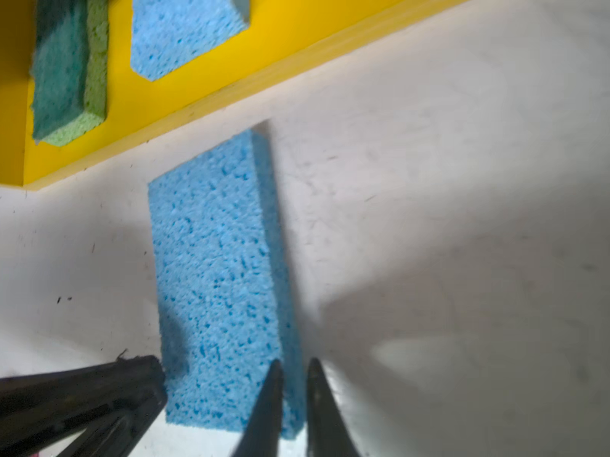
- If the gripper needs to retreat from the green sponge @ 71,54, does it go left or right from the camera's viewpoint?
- Right
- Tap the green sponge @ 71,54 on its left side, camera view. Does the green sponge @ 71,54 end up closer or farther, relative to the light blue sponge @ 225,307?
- Closer
